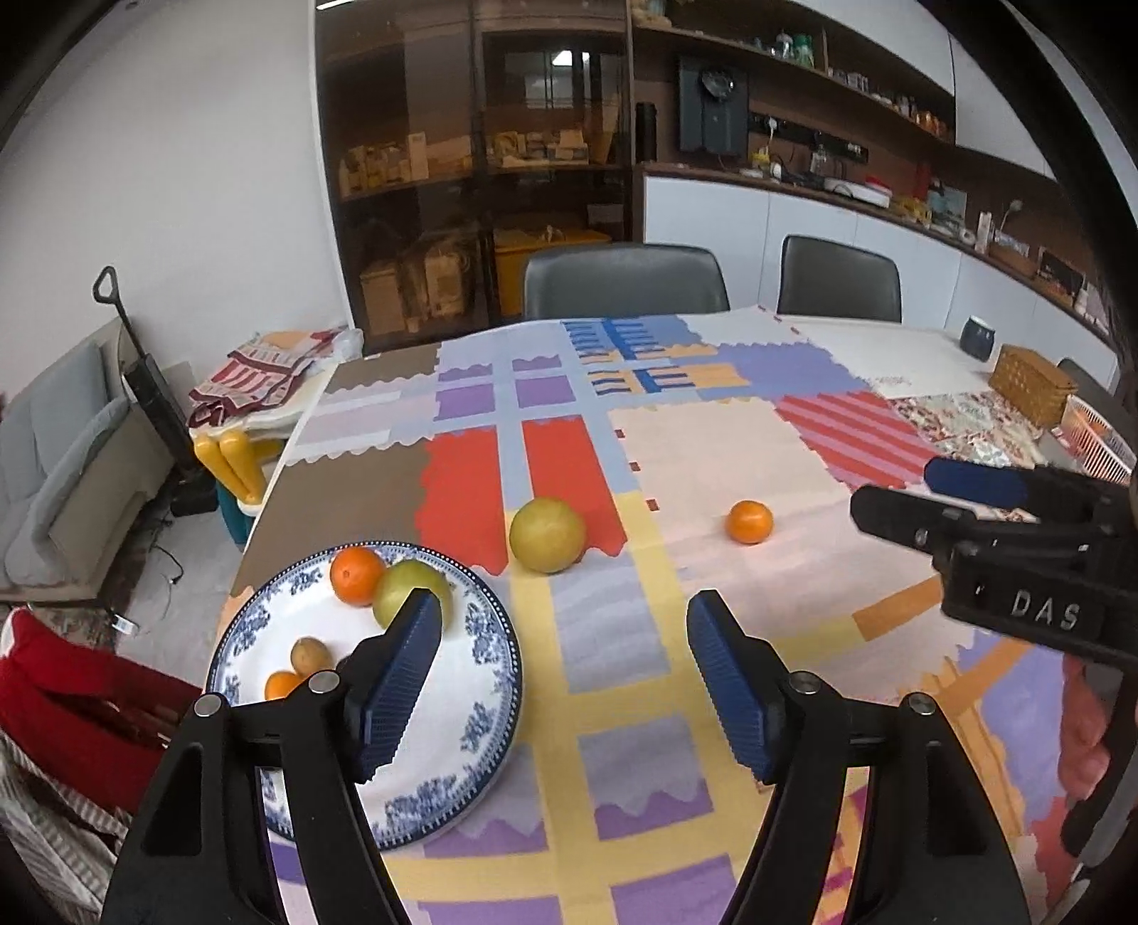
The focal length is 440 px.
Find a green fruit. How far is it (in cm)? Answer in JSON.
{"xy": [547, 531], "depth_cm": 26.9}
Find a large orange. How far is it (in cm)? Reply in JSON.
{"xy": [357, 570], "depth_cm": 25.4}
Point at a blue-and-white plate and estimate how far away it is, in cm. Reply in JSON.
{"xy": [464, 717], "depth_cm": 20.8}
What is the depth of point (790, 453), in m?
0.382
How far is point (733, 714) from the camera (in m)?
0.078
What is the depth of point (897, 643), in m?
0.224
